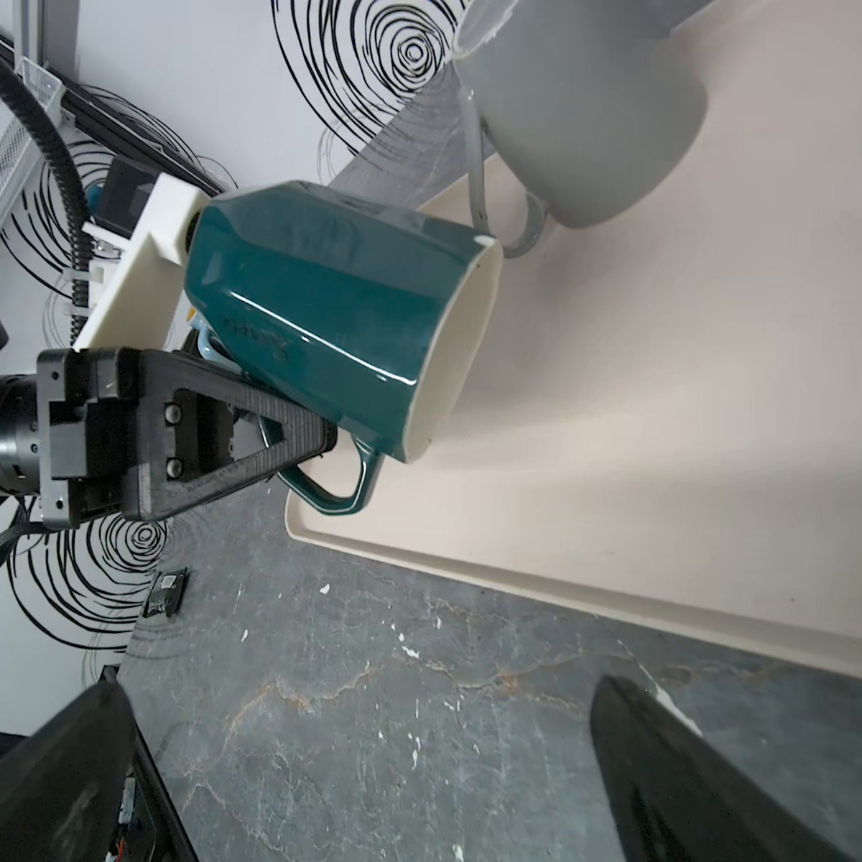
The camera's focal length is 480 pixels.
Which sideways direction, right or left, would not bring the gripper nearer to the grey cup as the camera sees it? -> Left
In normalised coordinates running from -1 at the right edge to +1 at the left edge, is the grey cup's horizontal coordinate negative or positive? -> Negative
